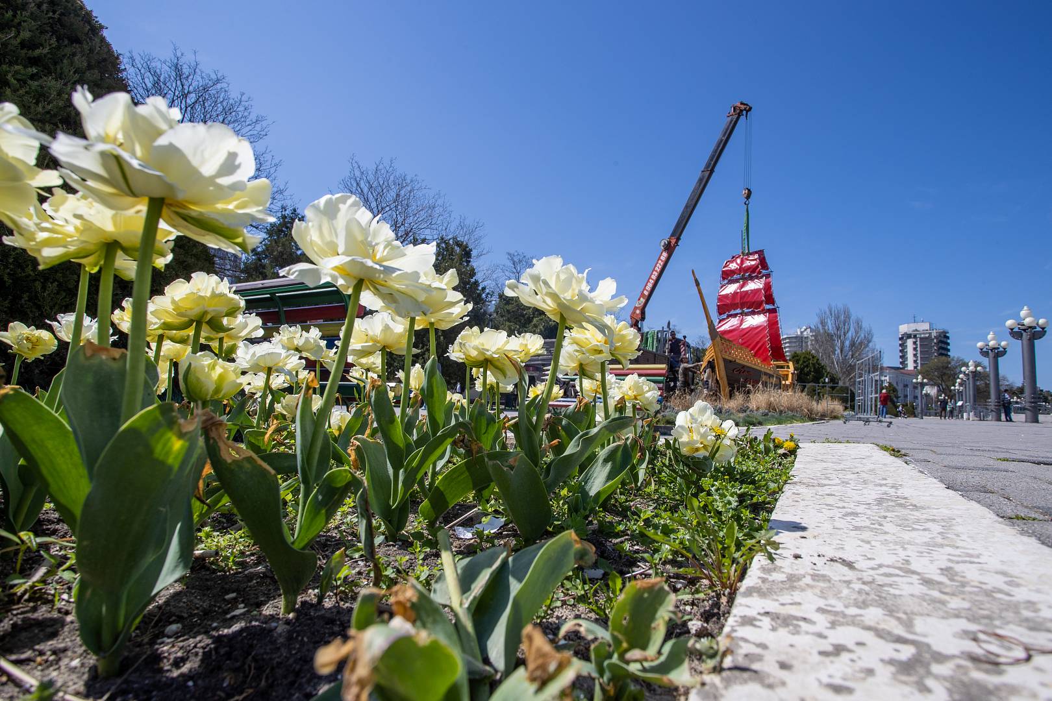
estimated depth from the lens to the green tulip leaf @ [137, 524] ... 14.3 inches.
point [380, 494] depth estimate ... 21.0 inches.
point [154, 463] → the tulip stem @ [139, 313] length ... 3.5 inches.
